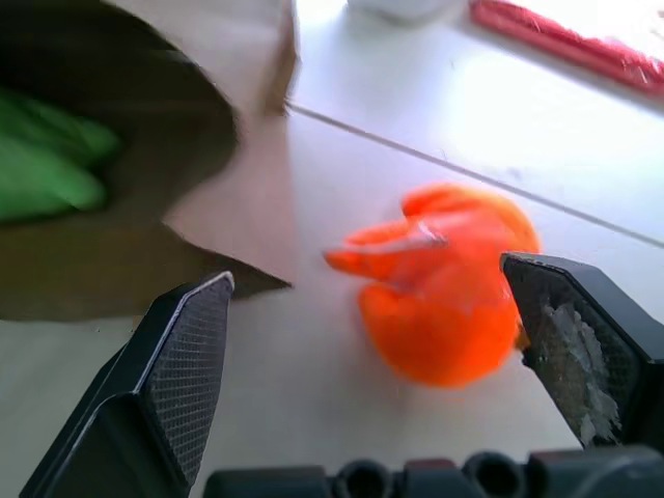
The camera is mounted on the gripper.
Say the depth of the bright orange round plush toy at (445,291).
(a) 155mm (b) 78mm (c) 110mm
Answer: a
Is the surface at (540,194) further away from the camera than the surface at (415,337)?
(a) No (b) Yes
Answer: b
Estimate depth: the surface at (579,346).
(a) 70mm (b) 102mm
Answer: a
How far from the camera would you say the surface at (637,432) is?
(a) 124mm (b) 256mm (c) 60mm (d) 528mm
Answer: c
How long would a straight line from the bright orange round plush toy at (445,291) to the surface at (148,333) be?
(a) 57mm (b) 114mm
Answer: b
